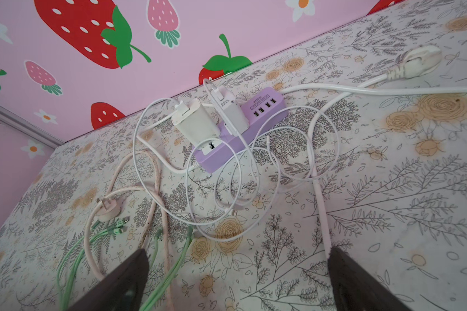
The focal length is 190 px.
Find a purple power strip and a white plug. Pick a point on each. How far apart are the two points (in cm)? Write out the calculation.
Purple power strip: at (266, 103), depth ≈ 28.9 cm
White plug: at (421, 60), depth ≈ 21.4 cm
Offset in the image plane ≈ 16.9 cm
Depth offset = 28.9 - 21.4 = 7.5 cm
Total distance = sqrt(offset in the image plane^2 + depth offset^2) = sqrt(16.9^2 + 7.5^2) = 18.5 cm
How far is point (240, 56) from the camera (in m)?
0.45
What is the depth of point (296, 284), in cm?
17.9
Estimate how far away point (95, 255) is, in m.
0.31
